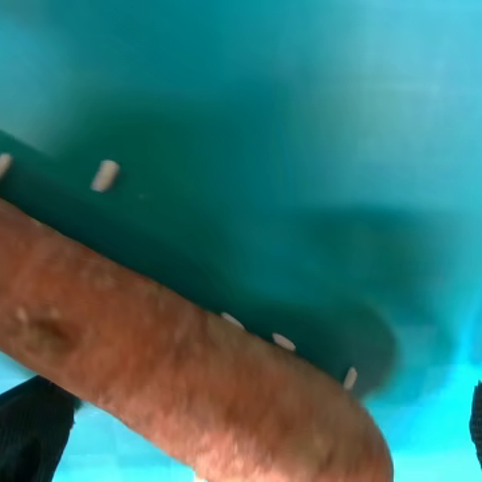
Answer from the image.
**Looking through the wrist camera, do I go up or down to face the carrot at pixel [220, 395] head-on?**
up

